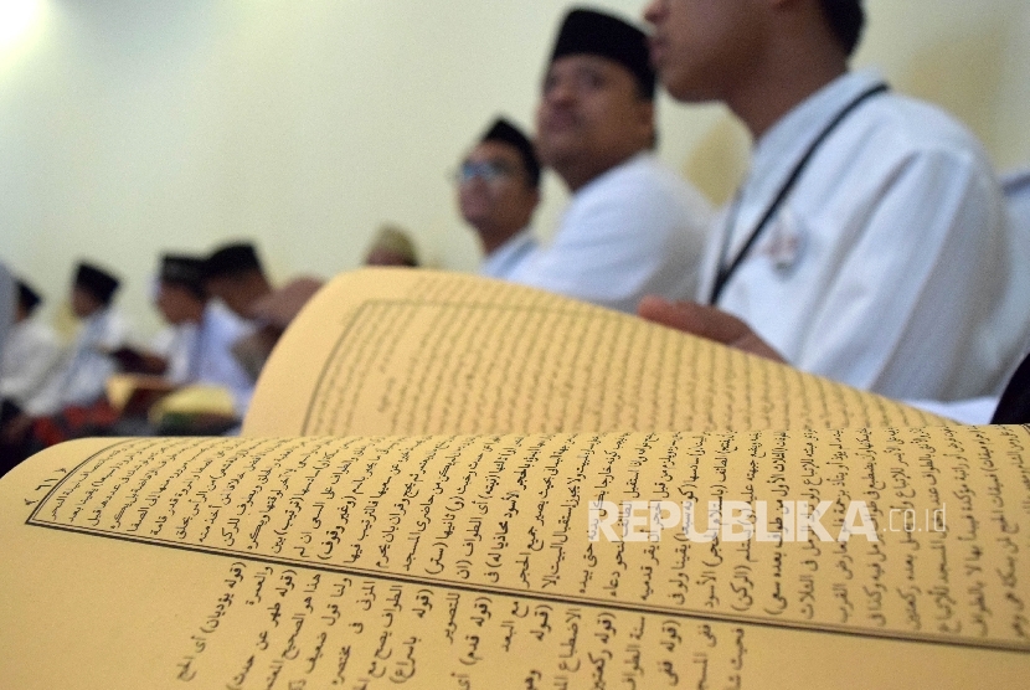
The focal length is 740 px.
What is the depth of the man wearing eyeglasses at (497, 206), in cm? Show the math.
Edge pixels: (497, 117), (497, 277)
Physical span ≈ 26.4 cm
Span in the image = 277 − 117 = 160 px
Distance = focal length × physical span / span in the image = 740 × 26.4 / 160 = 122.1 cm
